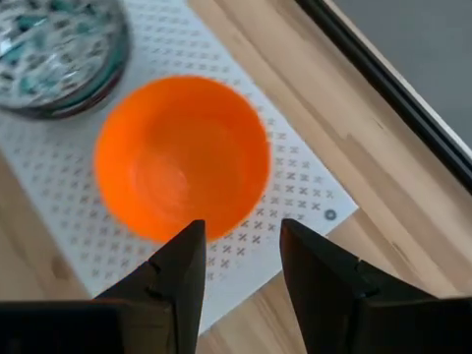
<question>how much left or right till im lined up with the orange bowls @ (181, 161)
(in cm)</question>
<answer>3.9 cm to the left</answer>
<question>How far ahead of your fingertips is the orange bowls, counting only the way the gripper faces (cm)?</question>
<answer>14.5 cm</answer>
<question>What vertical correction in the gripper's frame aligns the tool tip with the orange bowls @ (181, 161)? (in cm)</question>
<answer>2.1 cm down</answer>
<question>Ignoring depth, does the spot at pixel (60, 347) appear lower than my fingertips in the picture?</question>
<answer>yes</answer>
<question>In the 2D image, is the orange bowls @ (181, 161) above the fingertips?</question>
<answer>yes</answer>
